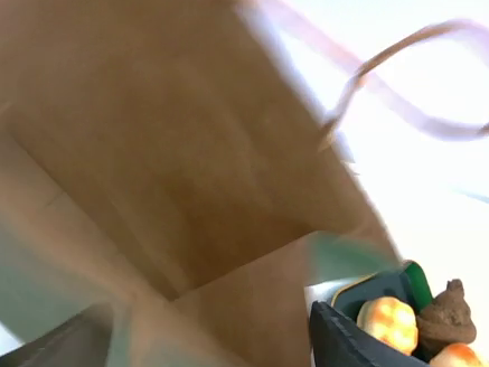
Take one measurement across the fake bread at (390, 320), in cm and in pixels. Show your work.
Real span ≈ 6.8 cm
Edge pixels: (364, 305), (417, 336)
Apparent span = √((417 − 364)² + (336 − 305)²) = 61 px
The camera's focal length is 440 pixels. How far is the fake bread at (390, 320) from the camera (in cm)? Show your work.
Depth = focal length × real span / apparent span = 440 × 6.8 / 61 = 49.0 cm
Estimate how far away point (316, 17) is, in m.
0.368
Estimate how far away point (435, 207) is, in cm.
65.7
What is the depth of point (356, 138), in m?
0.572
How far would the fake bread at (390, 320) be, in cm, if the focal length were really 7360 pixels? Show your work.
Depth = focal length × real span / apparent span = 7360 × 6.8 / 61 = 820.5 cm
